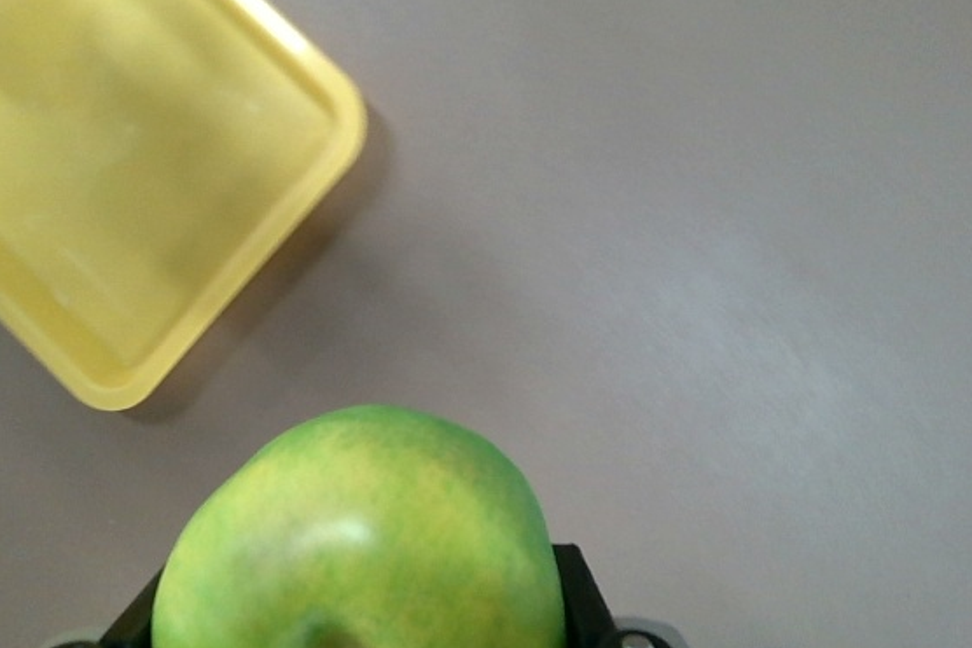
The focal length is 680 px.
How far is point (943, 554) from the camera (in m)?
0.38
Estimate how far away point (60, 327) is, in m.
0.44
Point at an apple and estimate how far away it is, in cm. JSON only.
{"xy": [361, 587], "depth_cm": 11.2}
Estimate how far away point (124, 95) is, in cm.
43.4
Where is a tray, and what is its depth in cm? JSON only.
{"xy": [97, 124], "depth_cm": 43.9}
